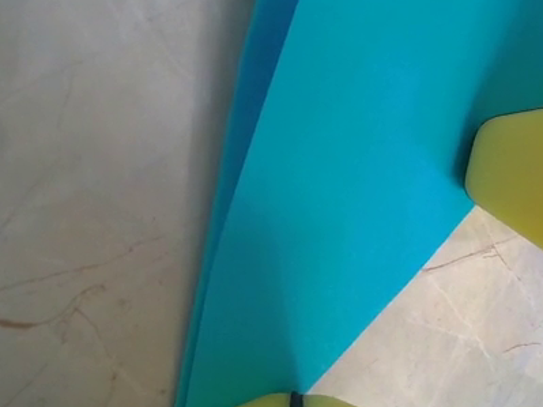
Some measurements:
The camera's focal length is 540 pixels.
Camera distance of the spot at (x=301, y=12)? A rough figure will do. Spell it out. -> Seven centimetres
What is the depth value of the spot at (x=285, y=86)? A rough figure will do. Spell it out. -> Seven centimetres
From the camera's viewpoint, is the spot at (x=46, y=309) closer in than the spot at (x=513, y=97)? -> Yes
between the spot at (x=395, y=253) and the spot at (x=232, y=82) which is further from camera -> The spot at (x=395, y=253)
